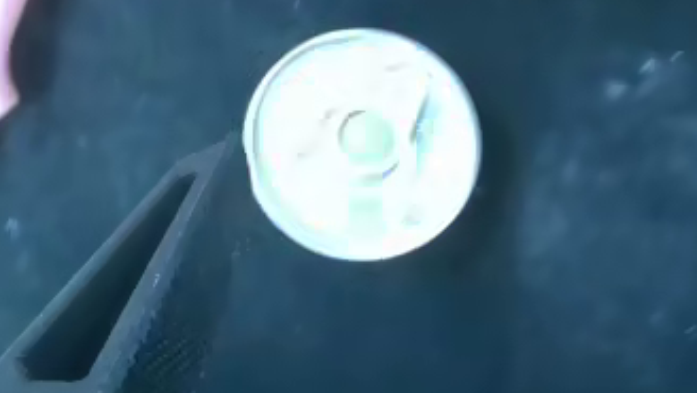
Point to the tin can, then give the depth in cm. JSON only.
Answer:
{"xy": [360, 145], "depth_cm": 19.7}

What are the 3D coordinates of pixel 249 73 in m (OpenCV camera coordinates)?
(-0.031, -0.040, 0.233)

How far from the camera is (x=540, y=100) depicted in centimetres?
21.8

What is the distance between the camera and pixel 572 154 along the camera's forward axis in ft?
0.720

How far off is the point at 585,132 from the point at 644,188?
0.027 metres

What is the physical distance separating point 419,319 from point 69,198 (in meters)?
0.129

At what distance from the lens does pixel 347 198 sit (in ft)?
0.662

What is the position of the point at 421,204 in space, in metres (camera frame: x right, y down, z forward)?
(0.022, 0.002, 0.198)

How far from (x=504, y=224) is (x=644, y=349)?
68mm

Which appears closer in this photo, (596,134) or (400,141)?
(400,141)

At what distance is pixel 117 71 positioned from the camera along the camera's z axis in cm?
24.1

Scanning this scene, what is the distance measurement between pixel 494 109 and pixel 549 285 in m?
0.064

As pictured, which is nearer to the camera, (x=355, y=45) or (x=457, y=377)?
(x=355, y=45)

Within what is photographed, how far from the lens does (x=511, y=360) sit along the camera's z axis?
0.240 metres

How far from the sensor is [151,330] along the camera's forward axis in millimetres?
91

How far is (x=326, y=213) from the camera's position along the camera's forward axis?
204mm

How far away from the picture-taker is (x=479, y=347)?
0.792 ft

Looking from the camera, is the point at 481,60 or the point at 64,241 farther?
the point at 64,241
